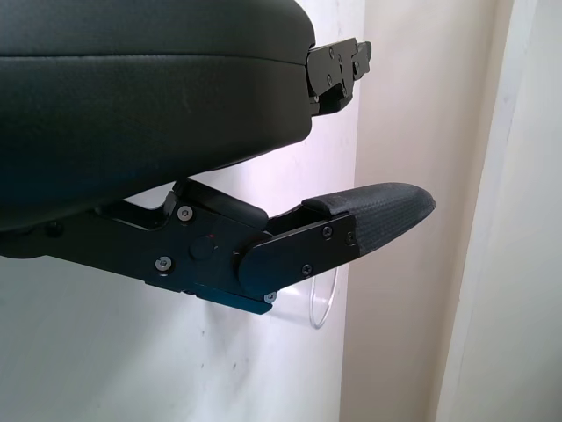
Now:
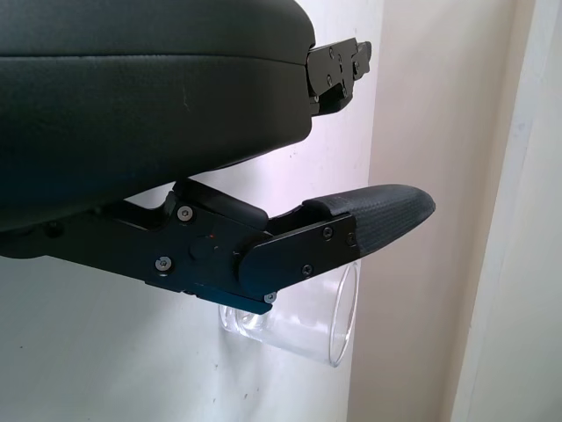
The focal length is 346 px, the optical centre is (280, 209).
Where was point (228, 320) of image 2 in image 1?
hidden
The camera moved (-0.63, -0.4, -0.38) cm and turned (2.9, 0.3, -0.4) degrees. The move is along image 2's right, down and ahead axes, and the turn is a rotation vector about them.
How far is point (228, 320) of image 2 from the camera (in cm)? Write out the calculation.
In image 1: hidden, so can't triangulate
Depth by eye ≈ 22.3 cm
